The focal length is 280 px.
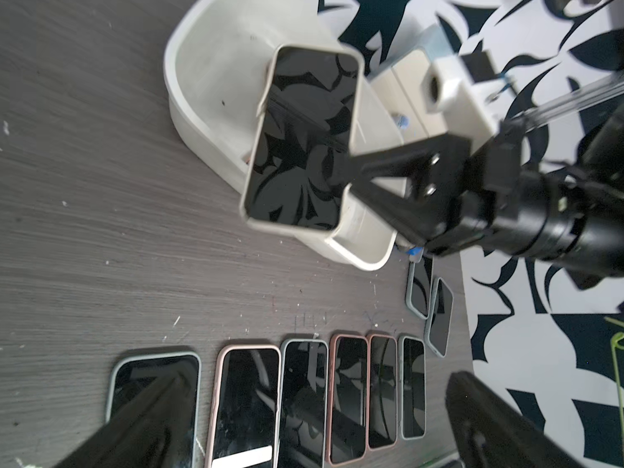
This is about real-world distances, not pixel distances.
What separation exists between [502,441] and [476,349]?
817mm

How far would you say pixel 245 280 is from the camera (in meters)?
0.34

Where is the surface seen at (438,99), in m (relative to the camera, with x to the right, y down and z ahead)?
(0.098, -0.098, 0.218)

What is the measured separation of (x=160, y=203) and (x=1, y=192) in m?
0.11

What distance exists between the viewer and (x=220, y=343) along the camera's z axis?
1.002ft

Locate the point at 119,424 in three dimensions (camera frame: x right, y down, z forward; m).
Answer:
(-0.048, 0.045, 0.070)

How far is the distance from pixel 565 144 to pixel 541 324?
0.40 m

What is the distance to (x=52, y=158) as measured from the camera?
0.24m

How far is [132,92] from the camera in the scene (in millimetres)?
295

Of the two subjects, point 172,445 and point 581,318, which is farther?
point 581,318

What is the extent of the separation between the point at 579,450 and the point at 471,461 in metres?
0.78

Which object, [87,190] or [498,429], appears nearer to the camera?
[498,429]

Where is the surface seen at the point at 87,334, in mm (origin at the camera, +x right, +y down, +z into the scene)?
(-189, 79, 235)

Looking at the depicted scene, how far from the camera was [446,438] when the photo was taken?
54.3 cm

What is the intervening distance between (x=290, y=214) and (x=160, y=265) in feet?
0.55

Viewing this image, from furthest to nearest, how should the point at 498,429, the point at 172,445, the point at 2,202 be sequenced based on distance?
the point at 2,202
the point at 172,445
the point at 498,429

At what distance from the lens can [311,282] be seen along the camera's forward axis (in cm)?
40.3

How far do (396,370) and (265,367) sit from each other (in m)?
0.26

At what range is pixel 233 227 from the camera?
34.2cm

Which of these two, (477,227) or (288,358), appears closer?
(477,227)

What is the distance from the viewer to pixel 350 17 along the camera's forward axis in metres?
0.54

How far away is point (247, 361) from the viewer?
316 mm

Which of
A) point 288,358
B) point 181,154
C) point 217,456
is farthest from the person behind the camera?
point 288,358
